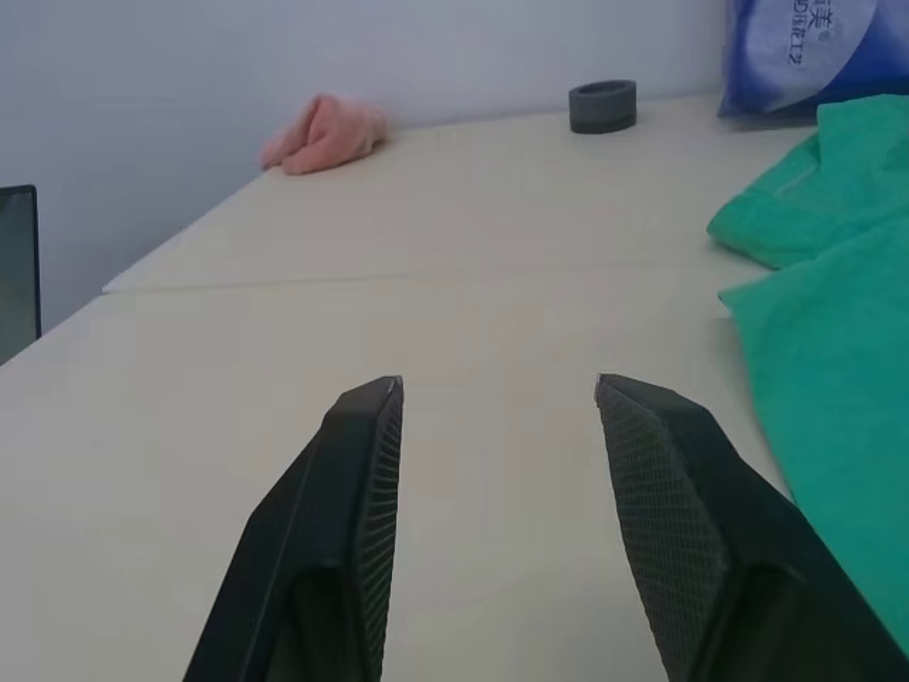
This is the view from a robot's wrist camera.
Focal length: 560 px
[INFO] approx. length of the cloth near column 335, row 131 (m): 0.107
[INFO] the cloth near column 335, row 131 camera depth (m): 0.570
